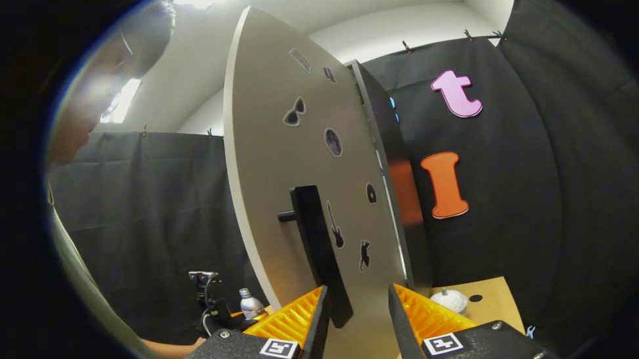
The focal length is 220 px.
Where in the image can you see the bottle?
(251, 305)

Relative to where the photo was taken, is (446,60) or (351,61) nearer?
(351,61)

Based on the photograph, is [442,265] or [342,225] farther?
[442,265]

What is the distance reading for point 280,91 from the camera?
189 mm

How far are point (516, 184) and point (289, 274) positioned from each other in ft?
2.177

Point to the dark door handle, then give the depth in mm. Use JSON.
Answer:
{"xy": [319, 252], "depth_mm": 143}

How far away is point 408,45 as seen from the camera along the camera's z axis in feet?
1.893

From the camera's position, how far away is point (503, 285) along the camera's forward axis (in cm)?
37.0

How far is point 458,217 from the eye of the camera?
525 millimetres

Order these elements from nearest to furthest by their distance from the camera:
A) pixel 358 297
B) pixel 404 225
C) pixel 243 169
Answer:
pixel 243 169 < pixel 358 297 < pixel 404 225

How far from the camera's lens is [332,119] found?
0.258 metres

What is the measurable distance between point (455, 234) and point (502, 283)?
0.877 ft

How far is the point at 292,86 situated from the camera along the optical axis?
0.678ft

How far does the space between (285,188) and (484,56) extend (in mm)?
795

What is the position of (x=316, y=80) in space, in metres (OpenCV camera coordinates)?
(-0.009, -0.150, 0.251)

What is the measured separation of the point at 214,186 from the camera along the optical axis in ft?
3.442

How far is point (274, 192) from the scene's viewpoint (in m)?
0.155

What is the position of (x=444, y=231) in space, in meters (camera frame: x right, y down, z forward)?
(0.387, 0.185, 0.551)

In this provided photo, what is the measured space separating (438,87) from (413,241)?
546 millimetres
